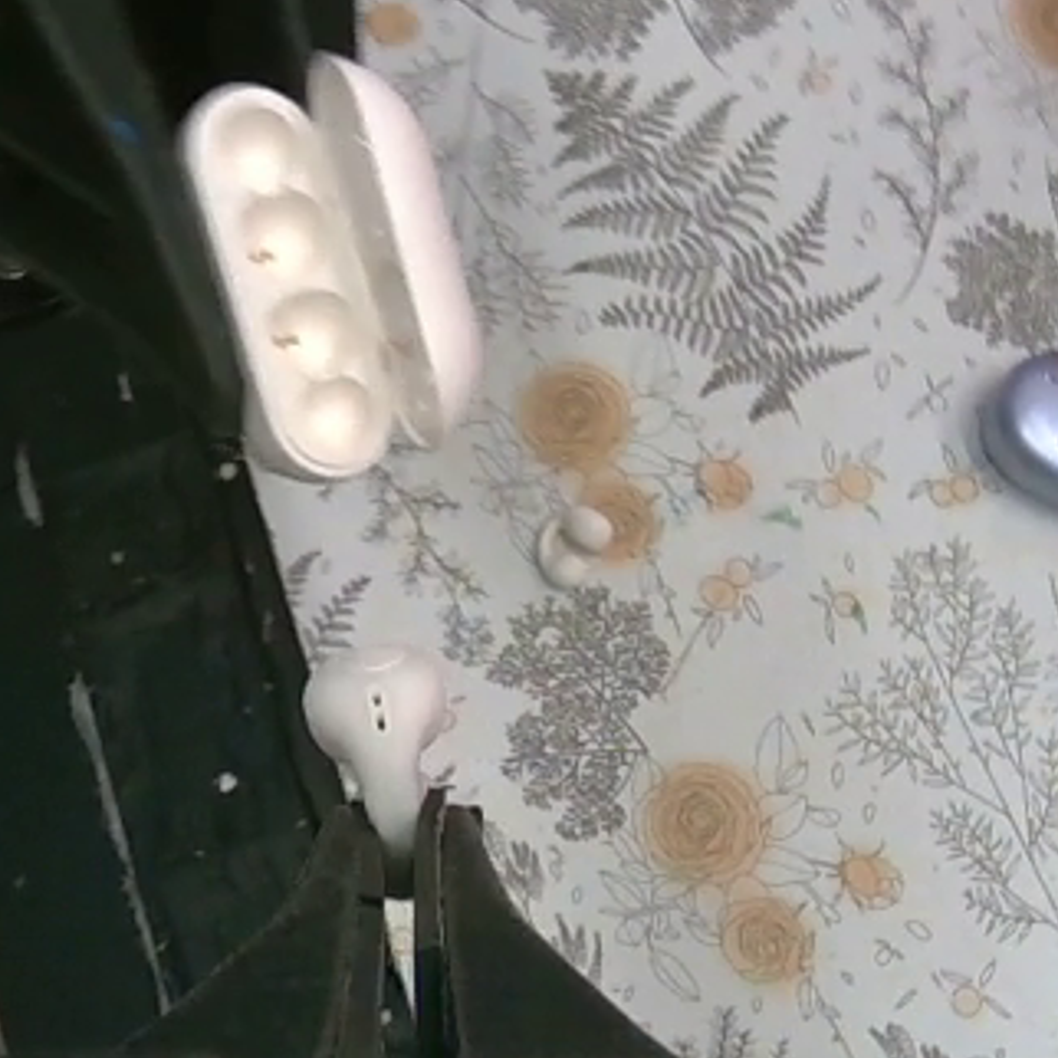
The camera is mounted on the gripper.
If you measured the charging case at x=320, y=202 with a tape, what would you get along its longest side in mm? It's about 60 mm long.
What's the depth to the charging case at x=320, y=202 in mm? About 220 mm.
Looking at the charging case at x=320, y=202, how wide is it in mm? I'd say 39 mm.
